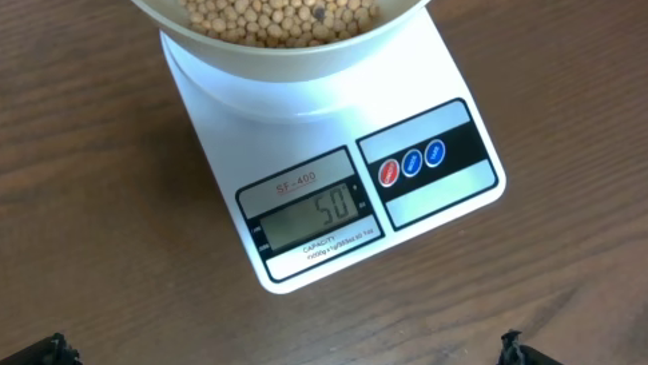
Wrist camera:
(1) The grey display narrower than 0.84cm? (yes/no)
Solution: No
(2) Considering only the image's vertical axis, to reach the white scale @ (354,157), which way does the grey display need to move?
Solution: Up
